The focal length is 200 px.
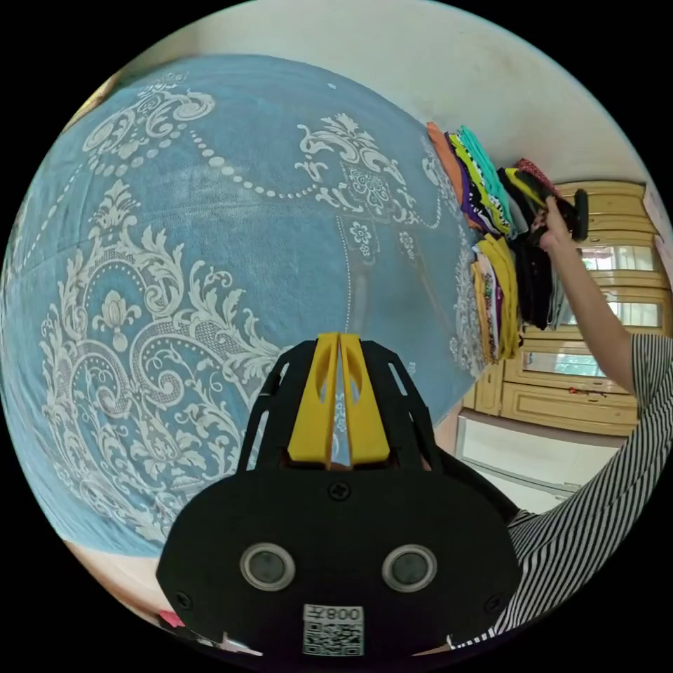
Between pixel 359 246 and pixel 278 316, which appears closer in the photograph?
pixel 278 316

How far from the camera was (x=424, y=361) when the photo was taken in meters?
0.528

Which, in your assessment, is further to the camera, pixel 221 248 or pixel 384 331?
pixel 384 331

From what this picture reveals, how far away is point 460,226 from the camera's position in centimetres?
71.2

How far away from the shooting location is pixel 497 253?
26.16 inches

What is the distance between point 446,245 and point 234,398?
0.792m

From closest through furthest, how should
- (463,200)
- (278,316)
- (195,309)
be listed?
(195,309), (278,316), (463,200)

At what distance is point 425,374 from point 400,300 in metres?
0.229

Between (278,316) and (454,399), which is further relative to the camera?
(454,399)

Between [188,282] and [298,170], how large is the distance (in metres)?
0.304

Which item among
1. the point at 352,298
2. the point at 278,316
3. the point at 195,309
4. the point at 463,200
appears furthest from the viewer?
the point at 463,200

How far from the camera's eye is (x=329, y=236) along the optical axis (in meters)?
0.350

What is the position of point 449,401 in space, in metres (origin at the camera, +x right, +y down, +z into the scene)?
(0.394, 0.211, 0.628)

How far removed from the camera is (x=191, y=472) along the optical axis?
218mm

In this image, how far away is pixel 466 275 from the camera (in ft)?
2.341

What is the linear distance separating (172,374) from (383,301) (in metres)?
0.420

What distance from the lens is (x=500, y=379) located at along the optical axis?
2144 millimetres

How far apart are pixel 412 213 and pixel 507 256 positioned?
734mm

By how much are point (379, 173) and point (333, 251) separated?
13.23 inches

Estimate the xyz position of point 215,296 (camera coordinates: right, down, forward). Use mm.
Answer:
(-181, -67, 250)

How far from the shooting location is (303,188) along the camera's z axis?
313 millimetres

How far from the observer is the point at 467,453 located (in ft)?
9.360

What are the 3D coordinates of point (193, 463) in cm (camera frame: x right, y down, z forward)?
(-22.9, 19.0, 22.2)
